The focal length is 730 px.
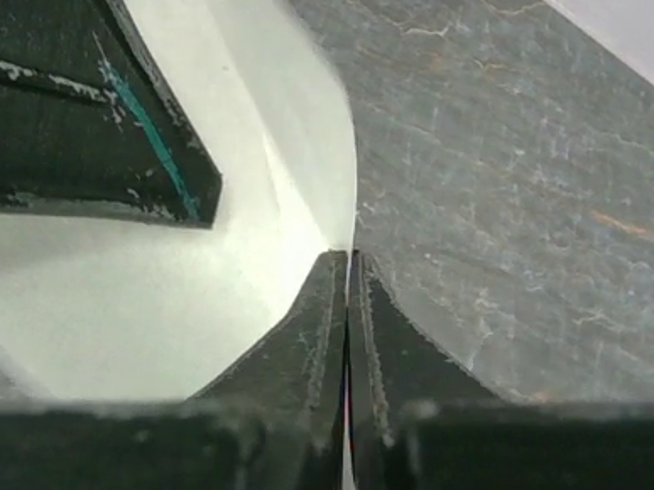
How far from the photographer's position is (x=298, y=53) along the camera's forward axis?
154mm

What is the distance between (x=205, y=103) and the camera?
6.17 inches

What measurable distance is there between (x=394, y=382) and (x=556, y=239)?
1.763 feet

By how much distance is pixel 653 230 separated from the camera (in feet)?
2.043

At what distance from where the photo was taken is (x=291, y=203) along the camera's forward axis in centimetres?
16.1

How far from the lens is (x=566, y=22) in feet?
2.177

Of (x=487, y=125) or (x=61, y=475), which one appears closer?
(x=61, y=475)

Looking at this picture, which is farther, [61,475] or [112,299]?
[112,299]

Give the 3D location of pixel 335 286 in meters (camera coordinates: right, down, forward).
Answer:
(0.002, 0.007, 0.123)

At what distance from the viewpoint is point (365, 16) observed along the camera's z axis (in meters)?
0.595

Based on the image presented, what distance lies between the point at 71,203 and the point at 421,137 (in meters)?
0.464

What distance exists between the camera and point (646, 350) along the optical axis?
1.924 feet

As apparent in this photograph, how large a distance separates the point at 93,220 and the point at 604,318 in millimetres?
510

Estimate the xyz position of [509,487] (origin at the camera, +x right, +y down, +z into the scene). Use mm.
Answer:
(8, 11, 32)

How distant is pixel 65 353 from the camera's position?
156 millimetres

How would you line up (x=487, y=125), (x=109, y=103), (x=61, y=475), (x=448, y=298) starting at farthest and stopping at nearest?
(x=487, y=125)
(x=448, y=298)
(x=109, y=103)
(x=61, y=475)

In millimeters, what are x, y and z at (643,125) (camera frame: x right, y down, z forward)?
(293, -110, 655)

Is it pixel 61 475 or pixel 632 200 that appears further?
pixel 632 200

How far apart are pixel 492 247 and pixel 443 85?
14.3cm

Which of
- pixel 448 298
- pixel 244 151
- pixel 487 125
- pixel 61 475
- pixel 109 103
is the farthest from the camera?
pixel 487 125

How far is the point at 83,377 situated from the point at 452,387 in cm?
9.9

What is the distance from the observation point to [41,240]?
5.98 inches

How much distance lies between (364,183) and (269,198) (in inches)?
15.51
